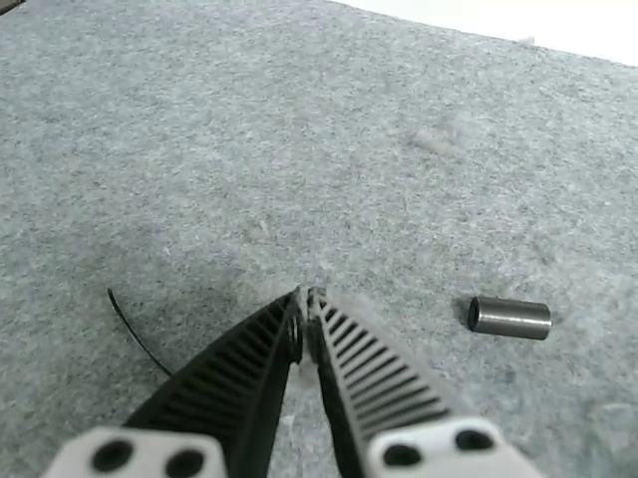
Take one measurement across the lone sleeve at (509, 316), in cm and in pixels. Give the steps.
True span ~ 1.7 cm
Edges: (507, 335), (512, 300)
Span in pixels = sqrt((512 - 507)**2 + (335 - 300)**2) = 35 px
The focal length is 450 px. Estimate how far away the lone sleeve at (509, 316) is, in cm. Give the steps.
Depth = focal length * true span / span in pixels = 450 * 1.7 / 35 = 21.9 cm
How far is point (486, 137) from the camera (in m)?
0.316
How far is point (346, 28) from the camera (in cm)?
40.6
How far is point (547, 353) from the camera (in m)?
0.216
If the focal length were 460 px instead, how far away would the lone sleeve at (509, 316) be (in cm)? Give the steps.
Depth = focal length * true span / span in pixels = 460 * 1.7 / 35 = 22.3 cm
